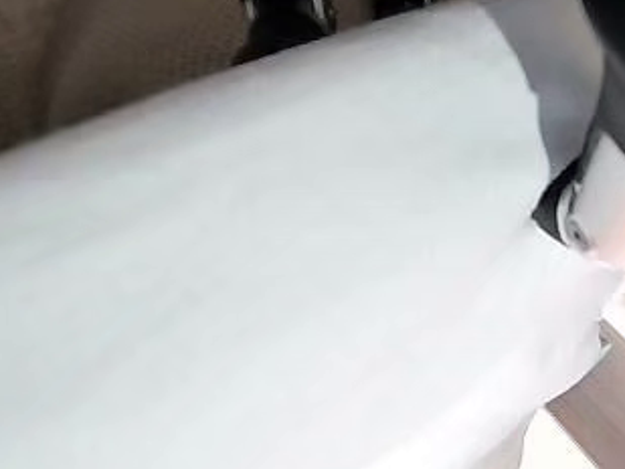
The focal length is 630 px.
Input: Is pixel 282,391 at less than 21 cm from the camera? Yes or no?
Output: Yes.
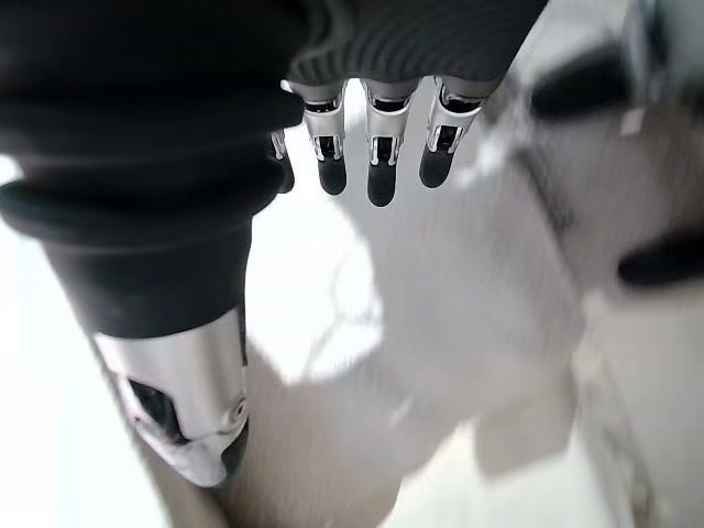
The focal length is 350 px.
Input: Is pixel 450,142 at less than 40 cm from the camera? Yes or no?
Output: Yes.
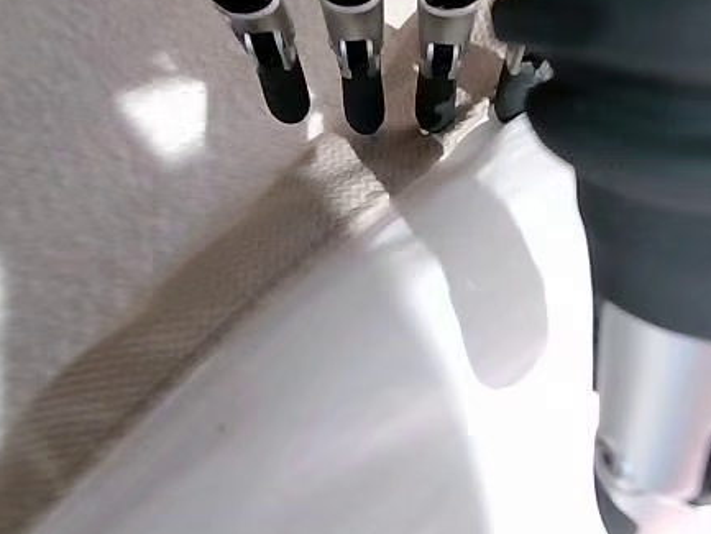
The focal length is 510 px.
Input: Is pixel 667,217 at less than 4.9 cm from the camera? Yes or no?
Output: No.
